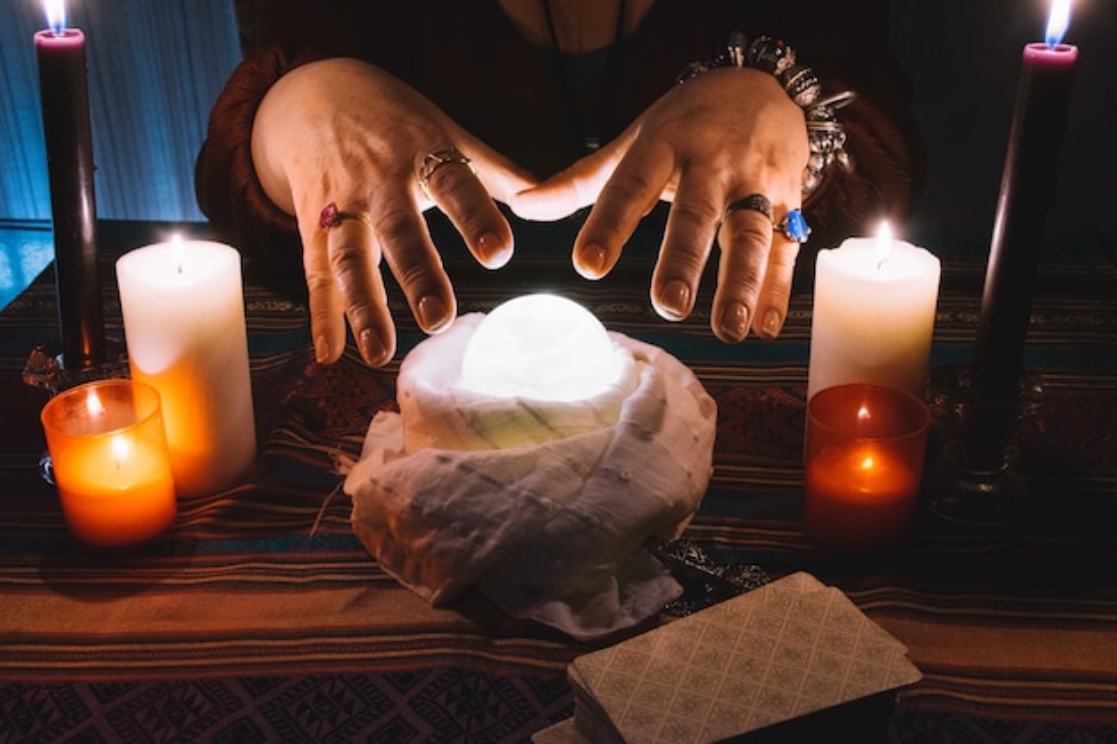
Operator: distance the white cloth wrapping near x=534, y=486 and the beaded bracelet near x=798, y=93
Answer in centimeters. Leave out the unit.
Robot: 34.9
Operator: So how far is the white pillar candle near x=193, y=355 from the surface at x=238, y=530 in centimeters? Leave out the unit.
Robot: 10.0
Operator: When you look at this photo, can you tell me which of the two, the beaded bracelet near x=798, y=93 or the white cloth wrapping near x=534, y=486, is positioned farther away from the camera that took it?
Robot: beaded bracelet
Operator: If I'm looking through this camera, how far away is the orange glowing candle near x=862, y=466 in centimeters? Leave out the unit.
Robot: 89.1
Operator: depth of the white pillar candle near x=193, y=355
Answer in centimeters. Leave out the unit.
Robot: 93.4
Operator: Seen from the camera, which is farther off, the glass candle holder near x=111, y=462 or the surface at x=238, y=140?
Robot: surface at x=238, y=140
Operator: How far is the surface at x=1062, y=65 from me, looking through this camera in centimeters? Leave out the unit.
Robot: 86.4
